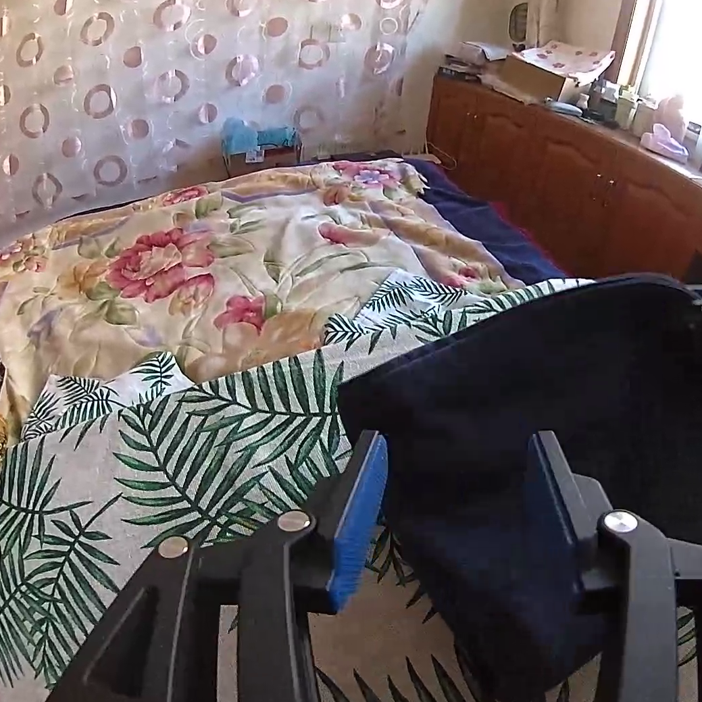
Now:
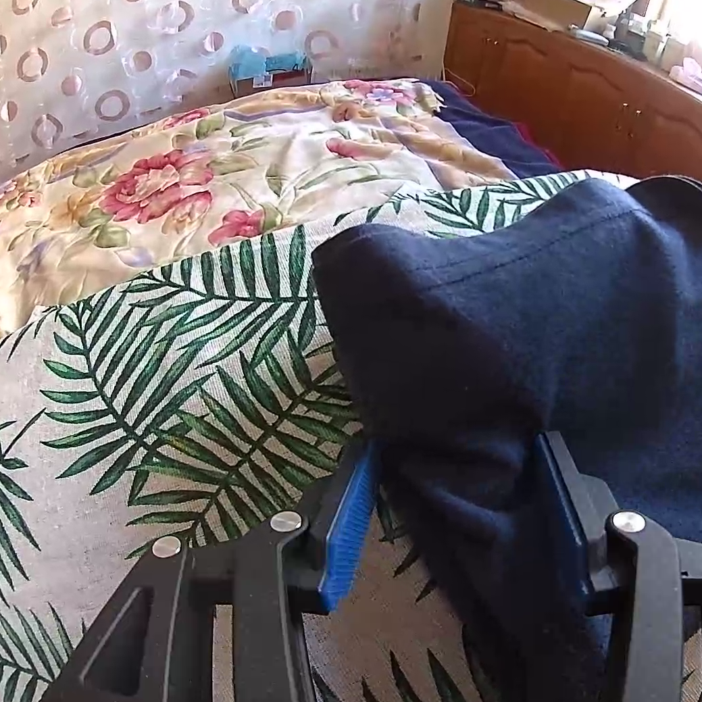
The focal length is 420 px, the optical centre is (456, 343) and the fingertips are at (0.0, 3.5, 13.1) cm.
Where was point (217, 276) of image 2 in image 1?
[258, 393]
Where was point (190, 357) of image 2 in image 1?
[247, 459]
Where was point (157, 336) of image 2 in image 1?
[215, 441]
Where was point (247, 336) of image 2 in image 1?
[289, 444]
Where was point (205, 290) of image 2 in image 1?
[250, 404]
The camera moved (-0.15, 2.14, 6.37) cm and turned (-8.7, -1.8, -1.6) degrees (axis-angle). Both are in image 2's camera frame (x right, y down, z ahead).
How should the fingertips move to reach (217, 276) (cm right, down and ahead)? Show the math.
In image 1: (258, 393)
Lens distortion: too large to triangulate
Depth ≈ 16.2 cm
Right of the camera ≈ -10.5 cm
Down from the camera ≈ -3.0 cm
Offset = (right, down, depth) − fingertips = (-10.5, -3.0, 16.2) − (0.0, 3.5, 13.1) = (-10.5, -6.5, 3.1) cm
Between the fingers? no
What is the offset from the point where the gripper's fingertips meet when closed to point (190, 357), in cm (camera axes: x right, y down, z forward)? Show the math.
In image 1: (247, 459)
Lens distortion: too large to triangulate
Depth ≈ 13.6 cm
Right of the camera ≈ -10.1 cm
Down from the camera ≈ 0.5 cm
Offset = (right, down, depth) − fingertips = (-10.1, 0.5, 13.6) − (0.0, 3.5, 13.1) = (-10.1, -3.0, 0.5) cm
Between the fingers? no
